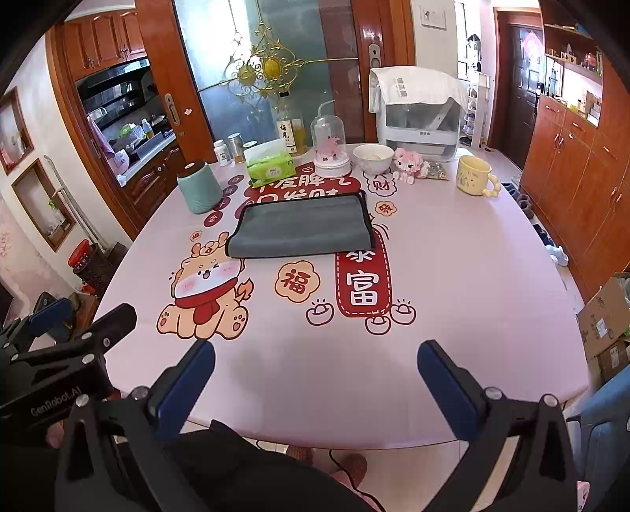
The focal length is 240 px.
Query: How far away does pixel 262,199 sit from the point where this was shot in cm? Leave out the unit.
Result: 61.7
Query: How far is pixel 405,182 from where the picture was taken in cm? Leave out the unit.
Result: 58.7
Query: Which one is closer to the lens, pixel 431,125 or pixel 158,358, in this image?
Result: pixel 158,358
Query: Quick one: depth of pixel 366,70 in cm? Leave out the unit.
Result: 58.1
